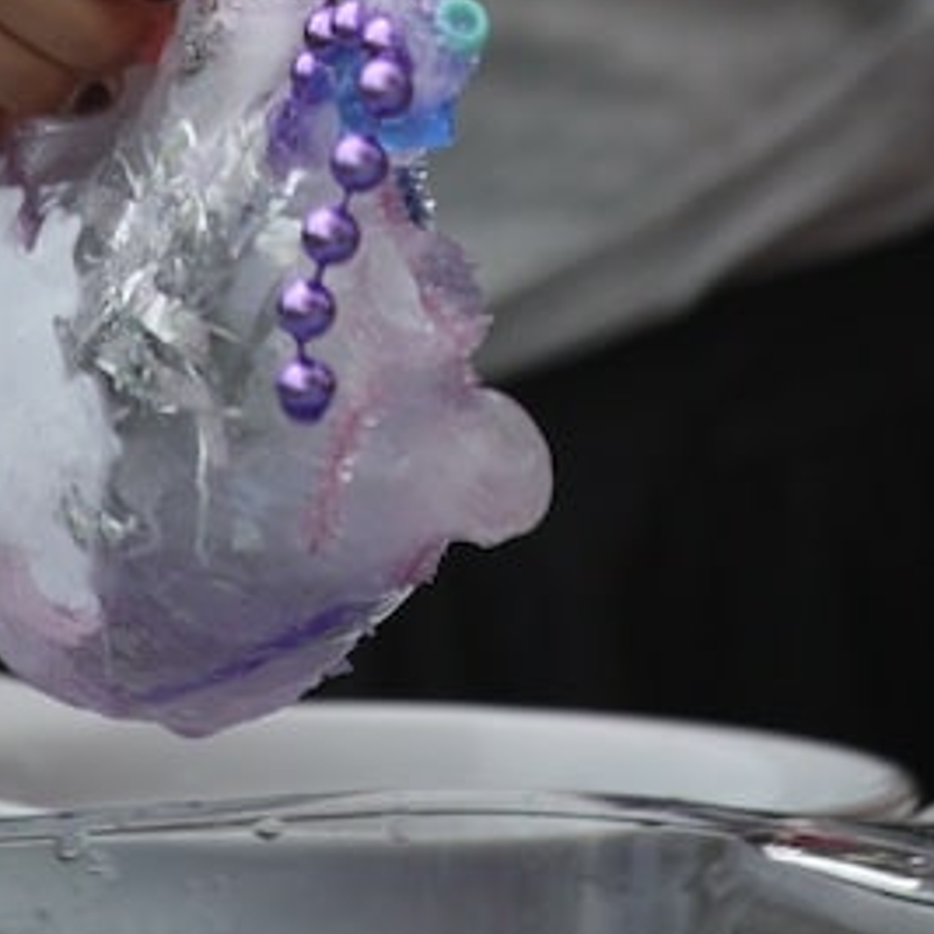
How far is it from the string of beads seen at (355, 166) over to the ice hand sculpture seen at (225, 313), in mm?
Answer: They're about 30 millimetres apart.
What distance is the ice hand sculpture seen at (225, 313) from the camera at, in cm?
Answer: The depth is 69.2 centimetres.
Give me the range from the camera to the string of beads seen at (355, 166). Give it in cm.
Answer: 67.9 centimetres from the camera.
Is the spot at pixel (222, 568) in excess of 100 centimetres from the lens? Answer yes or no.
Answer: No.
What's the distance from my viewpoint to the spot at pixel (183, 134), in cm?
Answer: About 71.4 centimetres.
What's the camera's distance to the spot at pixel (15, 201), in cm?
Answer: It's roughly 74.1 centimetres from the lens.
